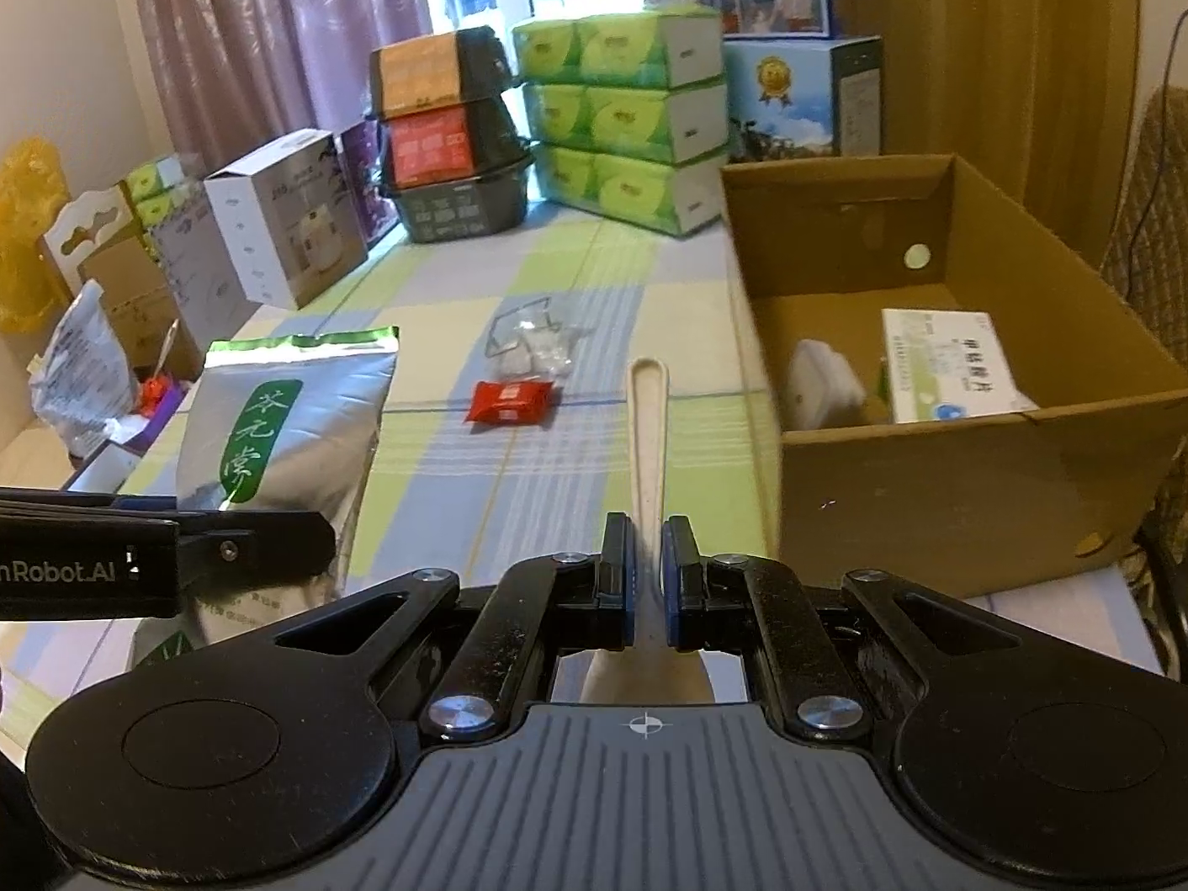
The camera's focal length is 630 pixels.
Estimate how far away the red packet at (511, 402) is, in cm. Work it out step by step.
Actual span ≈ 6.5 cm
Edge pixels: (471, 402), (554, 402)
Span in the image = 554 - 471 = 83 px
Depth = focal length · actual span / span in the image = 630 · 6.5 / 83 = 49.3 cm
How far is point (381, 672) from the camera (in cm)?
6.1
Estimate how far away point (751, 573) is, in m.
0.093
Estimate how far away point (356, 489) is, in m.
0.175
